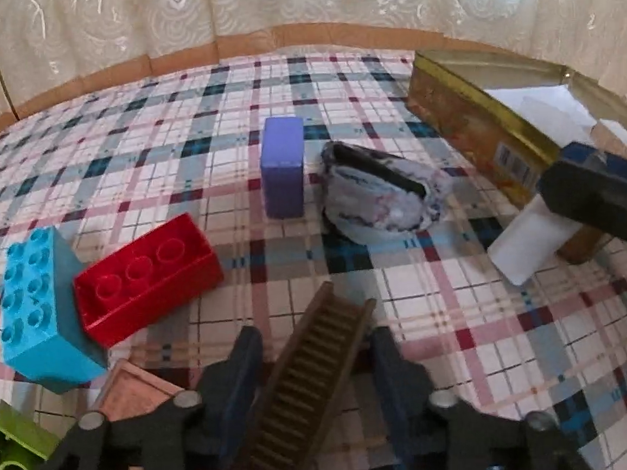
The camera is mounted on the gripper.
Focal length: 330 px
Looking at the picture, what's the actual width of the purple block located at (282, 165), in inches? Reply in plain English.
The purple block located at (282, 165) has a width of 0.8 inches.

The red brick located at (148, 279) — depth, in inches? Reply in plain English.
In camera coordinates, the red brick located at (148, 279) has a depth of 4.8 inches.

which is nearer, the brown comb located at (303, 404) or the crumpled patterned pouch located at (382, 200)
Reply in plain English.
From the camera's viewpoint, the closer of the brown comb located at (303, 404) and the crumpled patterned pouch located at (382, 200) is the brown comb.

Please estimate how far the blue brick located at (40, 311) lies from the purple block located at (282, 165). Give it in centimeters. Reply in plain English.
Measured point to point, the blue brick located at (40, 311) and the purple block located at (282, 165) are 11.6 centimeters apart.

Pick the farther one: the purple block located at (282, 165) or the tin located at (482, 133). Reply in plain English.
Of the two, the purple block located at (282, 165) and the tin located at (482, 133), the farther is the tin.

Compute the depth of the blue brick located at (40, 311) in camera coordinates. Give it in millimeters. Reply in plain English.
From where the picture was taken, the blue brick located at (40, 311) is about 89 millimeters away.

